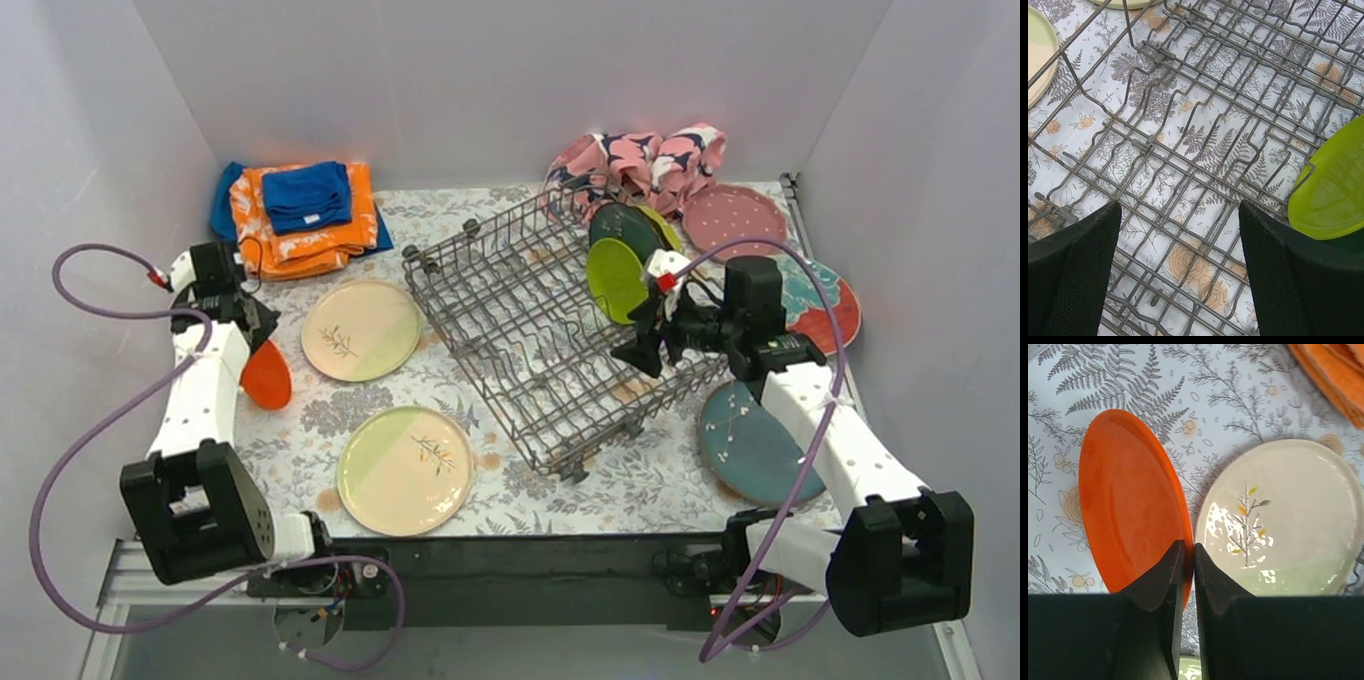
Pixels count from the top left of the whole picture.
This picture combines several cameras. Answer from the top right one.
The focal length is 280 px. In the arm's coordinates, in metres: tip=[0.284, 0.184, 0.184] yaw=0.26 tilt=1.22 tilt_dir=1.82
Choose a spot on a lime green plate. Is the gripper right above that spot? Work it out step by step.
Lime green plate: pixel (1349, 175)
Spot straight below the gripper: (1176, 238)
Gap right in the image: about 0.172 m
Gap up in the image: about 0.056 m
Image right, in the arm's axes = (cos(yaw), sin(yaw)) = (cos(0.26), sin(0.26)) = (0.966, 0.257)
Image up, in the arm's axes = (-sin(yaw), cos(yaw)) = (-0.257, 0.966)
Move = gap right * image right + gap up * image up = 0.172 * (0.966, 0.257) + 0.056 * (-0.257, 0.966) = (0.152, 0.098) m
New position = tip + move = (0.284, 0.184) + (0.152, 0.098) = (0.436, 0.282) m
Distance to move = sqrt(0.152^2 + 0.098^2) = 0.181 m
Lined up (within 0.02 m)? 0.181 >= 0.02, so no
